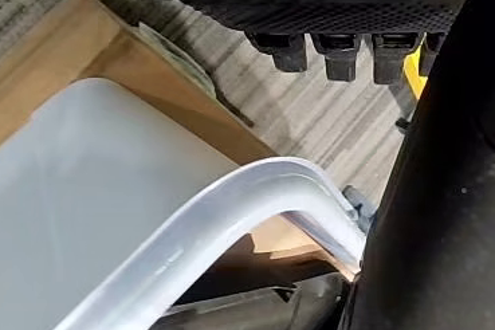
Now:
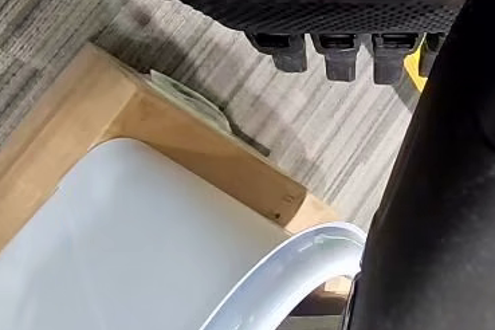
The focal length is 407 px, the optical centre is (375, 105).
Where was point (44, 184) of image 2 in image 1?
[17, 115]
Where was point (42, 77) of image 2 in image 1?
[28, 14]
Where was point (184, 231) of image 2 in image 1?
[150, 162]
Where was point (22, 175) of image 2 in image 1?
out of view
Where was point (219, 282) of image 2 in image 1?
[177, 207]
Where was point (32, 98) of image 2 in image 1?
[16, 34]
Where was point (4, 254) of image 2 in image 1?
out of view
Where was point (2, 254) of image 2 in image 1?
out of view
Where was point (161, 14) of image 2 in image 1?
out of view
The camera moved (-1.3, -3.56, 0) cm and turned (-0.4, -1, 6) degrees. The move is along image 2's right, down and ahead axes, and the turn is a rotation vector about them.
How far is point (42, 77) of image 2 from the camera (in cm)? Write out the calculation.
In image 1: (28, 14)
Lens distortion: small
Without the rotation = (28, 14) rotated by (0.4, 1, -6) degrees = (32, 48)
Parallax in y = 48 − 77 = -29 px
Pixels from centre = 48 − 105 = -57 px
Depth = (focal length × move down − pixels from centre × move ahead) / parallax = (407 × (-3.56) − (-57) × 0) / (-29) = (-1448.92 − 0) / (-29) = -1448.92 / (-29) = 50.0 cm
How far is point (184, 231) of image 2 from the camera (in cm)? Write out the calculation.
In image 1: (150, 162)
Lens distortion: small
Without the rotation = (150, 162) rotated by (0.4, 1, -6) degrees = (166, 181)
Parallax in y = 181 − 231 = -50 px
Pixels from centre = 181 − 105 = 76 px
Depth = (focal length × move down − pixels from centre × move ahead) / parallax = (407 × (-3.56) − 76 × 0) / (-50) = (-1448.92 − 0) / (-50) = -1448.92 / (-50) = 29.0 cm
